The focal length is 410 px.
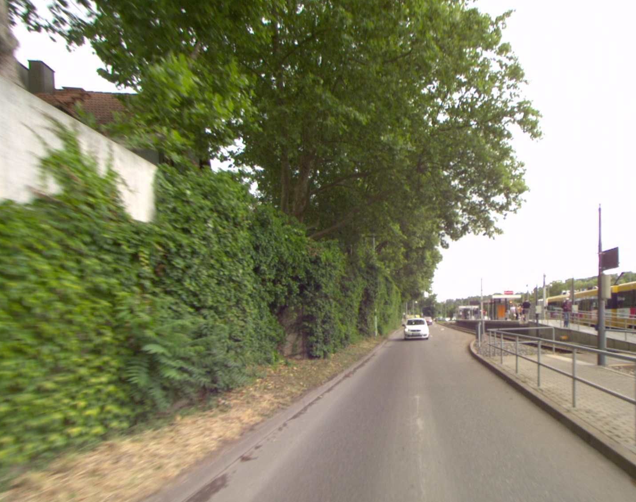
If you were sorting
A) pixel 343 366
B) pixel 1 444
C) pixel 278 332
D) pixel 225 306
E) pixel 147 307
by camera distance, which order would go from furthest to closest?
pixel 343 366, pixel 278 332, pixel 225 306, pixel 147 307, pixel 1 444

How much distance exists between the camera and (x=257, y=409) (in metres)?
6.90

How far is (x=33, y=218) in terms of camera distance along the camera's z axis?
453 centimetres

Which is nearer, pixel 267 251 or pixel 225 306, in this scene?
pixel 225 306

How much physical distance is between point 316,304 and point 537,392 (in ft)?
24.0

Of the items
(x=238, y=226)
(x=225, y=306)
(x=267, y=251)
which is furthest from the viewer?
(x=267, y=251)

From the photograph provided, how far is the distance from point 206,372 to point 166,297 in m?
1.20

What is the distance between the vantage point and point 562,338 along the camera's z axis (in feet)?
65.4

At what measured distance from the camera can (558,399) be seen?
6.05 meters

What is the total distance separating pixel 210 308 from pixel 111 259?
1.78 metres

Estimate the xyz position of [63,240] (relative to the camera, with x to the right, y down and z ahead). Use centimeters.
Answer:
(-236, -4, 463)

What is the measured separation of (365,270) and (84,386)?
63.9 feet

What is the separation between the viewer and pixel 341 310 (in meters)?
15.3

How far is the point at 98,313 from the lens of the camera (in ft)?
16.3

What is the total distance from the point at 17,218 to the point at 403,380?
8421 millimetres

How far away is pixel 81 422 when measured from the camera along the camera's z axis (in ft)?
14.8

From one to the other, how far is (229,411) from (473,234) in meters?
11.8

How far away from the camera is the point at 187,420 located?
19.8ft

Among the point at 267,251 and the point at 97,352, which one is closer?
the point at 97,352

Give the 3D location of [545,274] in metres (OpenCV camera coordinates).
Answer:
(29.03, 2.50, 47.23)

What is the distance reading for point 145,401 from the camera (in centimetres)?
492

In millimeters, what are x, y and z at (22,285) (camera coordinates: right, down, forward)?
(-2420, 348, 4061)

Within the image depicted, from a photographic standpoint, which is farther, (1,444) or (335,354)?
(335,354)
